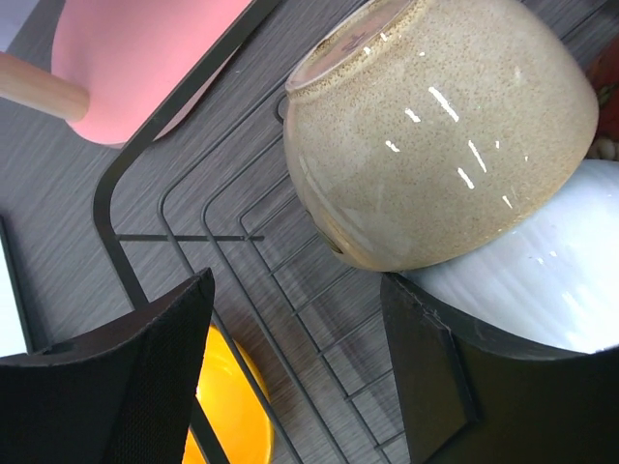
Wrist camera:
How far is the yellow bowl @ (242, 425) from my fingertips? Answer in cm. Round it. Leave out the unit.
16
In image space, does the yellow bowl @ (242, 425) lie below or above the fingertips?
below
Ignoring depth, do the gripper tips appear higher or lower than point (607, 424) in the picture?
higher
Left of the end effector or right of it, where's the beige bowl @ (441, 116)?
right
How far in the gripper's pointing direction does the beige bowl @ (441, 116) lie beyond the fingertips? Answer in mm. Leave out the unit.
8
